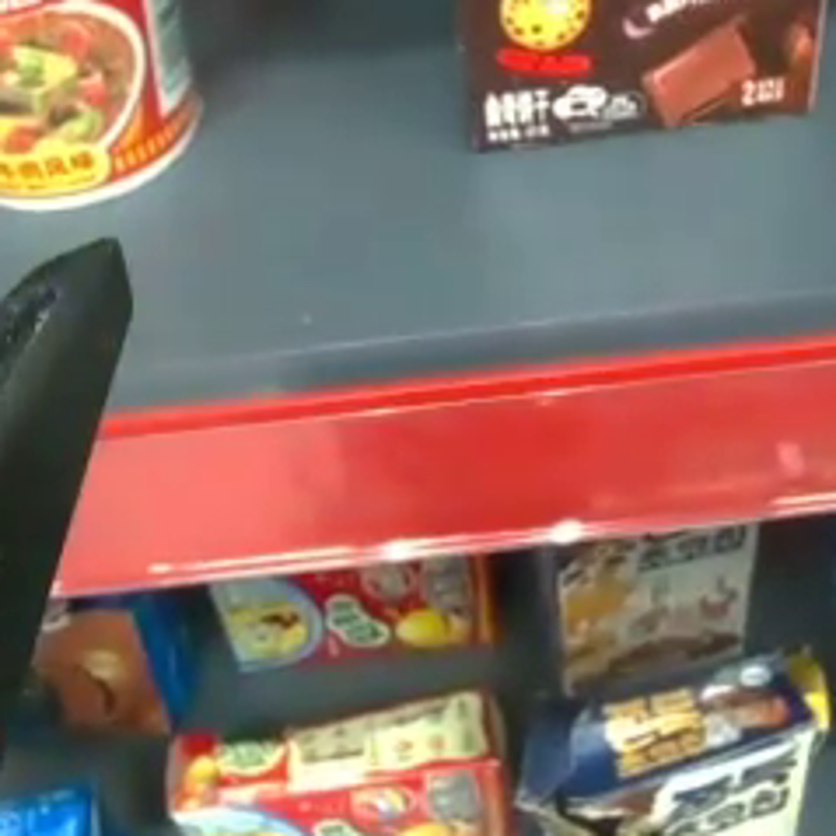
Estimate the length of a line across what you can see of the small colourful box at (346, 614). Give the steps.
Physical span ~ 13.9 cm
Endpoints: (225, 627), (489, 599)
Apparent span = sqrt((489 - 225)**2 + (627 - 599)**2) = 265 px
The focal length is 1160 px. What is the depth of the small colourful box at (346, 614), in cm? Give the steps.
Depth = focal length * physical span / apparent span = 1160 * 13.9 / 265 = 60.8 cm
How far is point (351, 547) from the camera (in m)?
0.251
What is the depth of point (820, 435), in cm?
24.7
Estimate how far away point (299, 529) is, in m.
0.250
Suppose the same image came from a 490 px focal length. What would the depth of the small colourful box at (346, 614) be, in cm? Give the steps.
Depth = focal length * physical span / apparent span = 490 * 13.9 / 265 = 25.7 cm
